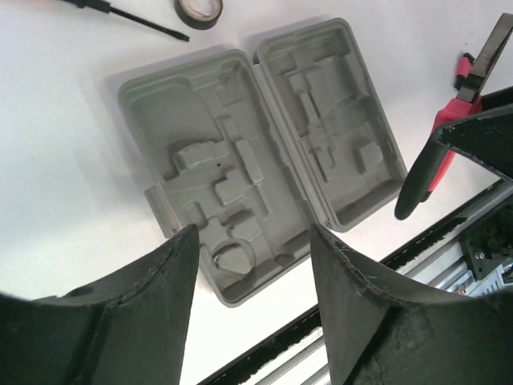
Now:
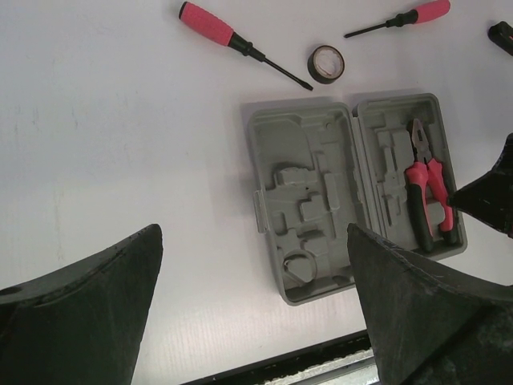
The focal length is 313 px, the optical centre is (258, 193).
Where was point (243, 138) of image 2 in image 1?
[120, 121]
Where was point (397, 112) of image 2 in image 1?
[306, 48]
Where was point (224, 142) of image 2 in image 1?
[95, 133]
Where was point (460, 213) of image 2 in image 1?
[397, 149]
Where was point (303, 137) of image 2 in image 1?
[198, 103]
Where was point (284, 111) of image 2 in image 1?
[163, 74]
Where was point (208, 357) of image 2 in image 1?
out of view
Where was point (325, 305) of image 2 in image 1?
[275, 290]
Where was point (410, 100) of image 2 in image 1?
[318, 30]
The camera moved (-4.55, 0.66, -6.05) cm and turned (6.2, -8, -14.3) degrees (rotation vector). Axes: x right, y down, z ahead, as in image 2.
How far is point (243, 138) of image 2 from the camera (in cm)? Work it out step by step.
Same point in image 1: (120, 121)
Lens distortion: small
With the camera's turn undone = (120, 121) rotated by (-6.2, 8, 14.3) degrees = (188, 134)
Disparity in x = 188 − 243 = -55 px
Pixels from centre = 188 − 258 = -70 px
Depth = (focal length × move right − pixels from centre × move ahead) / disparity = (313 × (-4.55) − (-70) × (-6.05)) / (-55) = (-1424.15 − 423.5) / (-55) = -1847.65 / (-55) = 33.6 cm
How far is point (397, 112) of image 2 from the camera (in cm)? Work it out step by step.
Same point in image 1: (306, 48)
Lens distortion: small
With the camera's turn undone = (306, 48) rotated by (-6.2, 8, 14.3) degrees = (379, 104)
Disparity in x = 379 − 397 = -18 px
Pixels from centre = 379 − 258 = 121 px
Depth = (focal length × move right − pixels from centre × move ahead) / disparity = (313 × (-4.55) − 121 × (-6.05)) / (-18) = (-1424.15 − (-732.05)) / (-18) = -692.1 / (-18) = 38.5 cm
